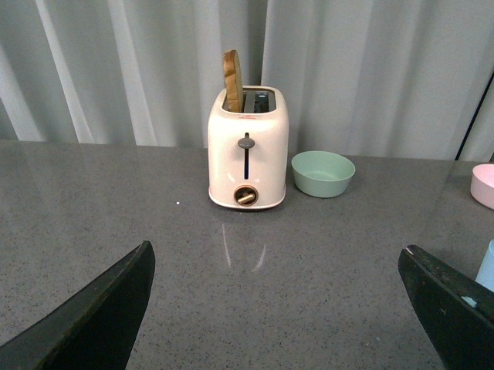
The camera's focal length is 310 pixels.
### Tell the distance of the fingers tips to the toaster seen at column 248, row 142.
Approximately 34.9 cm.

